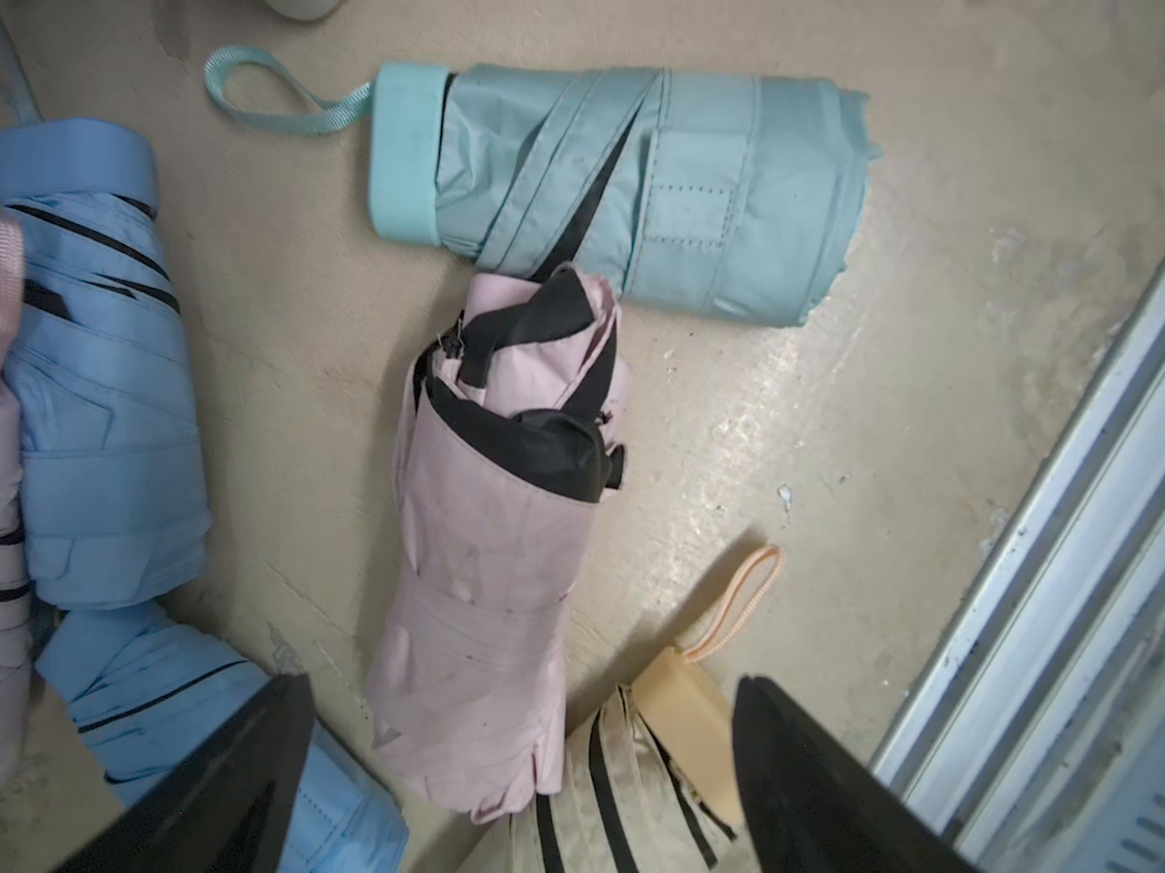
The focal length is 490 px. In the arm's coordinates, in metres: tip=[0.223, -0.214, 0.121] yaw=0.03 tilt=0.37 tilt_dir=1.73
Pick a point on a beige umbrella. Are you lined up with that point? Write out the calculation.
Beige umbrella: at (630, 772)
Where the gripper would land: (535, 587)
Gap right in the image ≈ 0.034 m
Gap up in the image ≈ -0.078 m
Image right, in the arm's axes = (cos(yaw), sin(yaw)) = (cos(0.03), sin(0.03)) = (1.000, 0.030)
Image up, in the arm's axes = (-sin(yaw), cos(yaw)) = (-0.030, 1.000)
Move = gap right × image right + gap up × image up = 0.034 × (1.000, 0.030) + (-0.078) × (-0.030, 1.000) = (0.036, -0.077) m
Goal = tip + move = (0.223, -0.214) + (0.036, -0.077) = (0.259, -0.291) m
Length of the move = √(0.036² + (-0.077)²) = 0.085 m
Lined up (within 0.02 m)? 0.085 ≥ 0.02, so no
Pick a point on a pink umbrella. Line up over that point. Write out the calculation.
Pink umbrella: at (492, 543)
Where the gripper would land: (535, 587)
Gap right in the image ≈ -0.013 m
Gap up in the image ≈ 0.013 m
Image right, in the arm's axes = (cos(yaw), sin(yaw)) = (cos(0.03), sin(0.03)) = (1.000, 0.030)
Image up, in the arm's axes = (-sin(yaw), cos(yaw)) = (-0.030, 1.000)
Move = gap right × image right + gap up × image up = -0.013 × (1.000, 0.030) + 0.013 × (-0.030, 1.000) = (-0.013, 0.013) m
Goal = tip + move = (0.223, -0.214) + (-0.013, 0.013) = (0.210, -0.201) m
Length of the move = √((-0.013)² + 0.013²) = 0.018 m
Lined up before the move (within 0.02 m)? 0.018 < 0.02, so yes
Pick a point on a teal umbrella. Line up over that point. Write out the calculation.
Teal umbrella: at (645, 190)
Where the gripper would land: (535, 587)
Gap right in the image ≈ 0.033 m
Gap up in the image ≈ 0.111 m
Image right, in the arm's axes = (cos(yaw), sin(yaw)) = (cos(0.03), sin(0.03)) = (1.000, 0.030)
Image up, in the arm's axes = (-sin(yaw), cos(yaw)) = (-0.030, 1.000)
Move = gap right × image right + gap up × image up = 0.033 × (1.000, 0.030) + 0.111 × (-0.030, 1.000) = (0.030, 0.112) m
Goal = tip + move = (0.223, -0.214) + (0.030, 0.112) = (0.253, -0.102) m
Length of the move = √(0.030² + 0.112²) = 0.116 m
Lined up before the move (within 0.02 m)? 0.116 ≥ 0.02, so no
